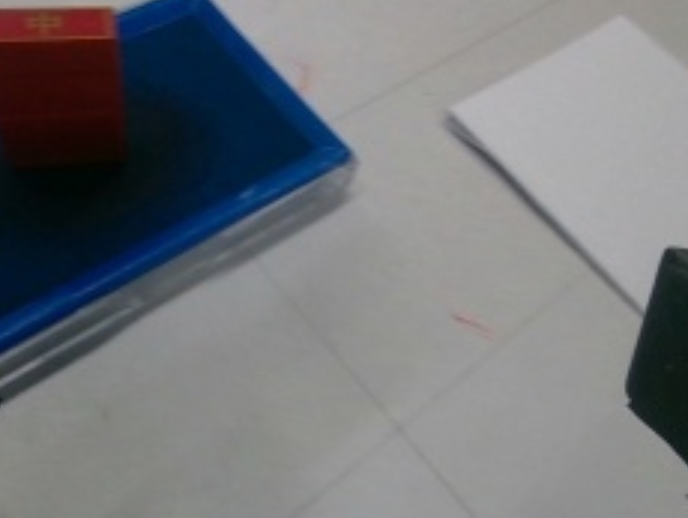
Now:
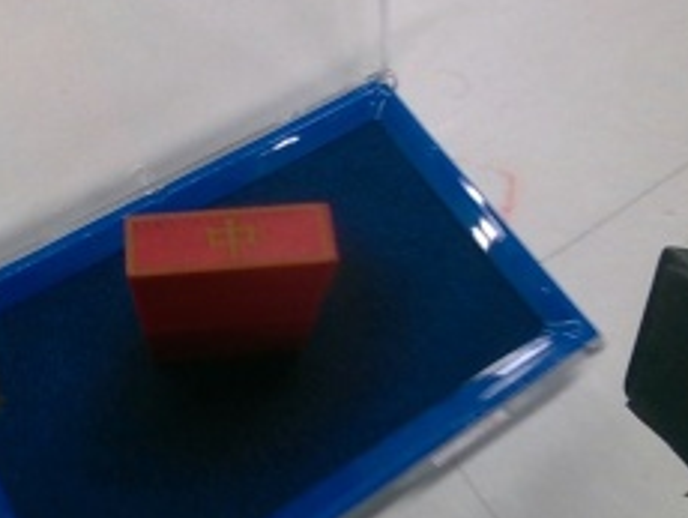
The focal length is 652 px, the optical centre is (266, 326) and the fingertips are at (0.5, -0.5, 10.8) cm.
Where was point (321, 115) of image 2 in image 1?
[149, 7]
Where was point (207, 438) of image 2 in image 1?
[51, 218]
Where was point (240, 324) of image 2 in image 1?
[68, 120]
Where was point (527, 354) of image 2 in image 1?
[301, 166]
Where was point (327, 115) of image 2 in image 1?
[153, 7]
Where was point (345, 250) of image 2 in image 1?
[164, 97]
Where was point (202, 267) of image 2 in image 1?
[22, 40]
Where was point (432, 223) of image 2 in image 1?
[233, 83]
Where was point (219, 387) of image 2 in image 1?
[62, 186]
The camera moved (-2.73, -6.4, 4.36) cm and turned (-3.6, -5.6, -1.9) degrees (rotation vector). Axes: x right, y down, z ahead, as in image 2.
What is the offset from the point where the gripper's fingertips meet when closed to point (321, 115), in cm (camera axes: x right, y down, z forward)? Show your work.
In image 1: (149, 7)
Lens distortion: small
Corrected for the turn = (149, 7) rotated by (3.6, 5.6, 1.9) degrees = (223, -44)
Shift in y = -44 - 115 = -159 px
Pixels from centre = -44 - 326 = -370 px
Depth = (focal length · move down - pixels from centre · move ahead) / shift = (652 · (-6.4) - (-370) · 4.36) / (-159) = (-4172.8 - (-1613.2)) / (-159) = -2559.6 / (-159) = 16.1 cm
Right of the camera = (x - centre x) · depth / focal length = (321 - 266) · 16.1 / 652 = 1.4 cm
Down from the camera = (y - centre y) · depth / focal length = (115 - 326) · 16.1 / 652 = -5.2 cm
From the fingertips = (right, down, depth) - fingertips = (1.4, -5.2, 16.1) - (0.5, -0.5, 10.8) = (0.9, -4.7, 5.3) cm
If I closed now, would that point be between the fingertips? no
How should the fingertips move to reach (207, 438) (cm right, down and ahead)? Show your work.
In image 1: (51, 218)
Lens distortion: small
Corrected for the turn = (51, 218) rotated by (3.6, 5.6, 1.9) degrees = (122, 173)
Shift in y = 173 - 438 = -265 px
Pixels from centre = 173 - 326 = -153 px
Depth = (focal length · move down - pixels from centre · move ahead) / shift = (652 · (-6.4) - (-153) · 4.36) / (-265) = (-4172.8 - (-667.08)) / (-265) = -3505.72 / (-265) = 13.2 cm
Right of the camera = (x - centre x) · depth / focal length = (207 - 266) · 13.2 / 652 = -1.2 cm
Down from the camera = (y - centre y) · depth / focal length = (438 - 326) · 13.2 / 652 = 2.3 cm
From the fingertips = (right, down, depth) - fingertips = (-1.2, 2.3, 13.2) - (0.5, -0.5, 10.8) = (-1.7, 2.8, 2.4) cm
If I closed now, would that point be between the fingertips? no
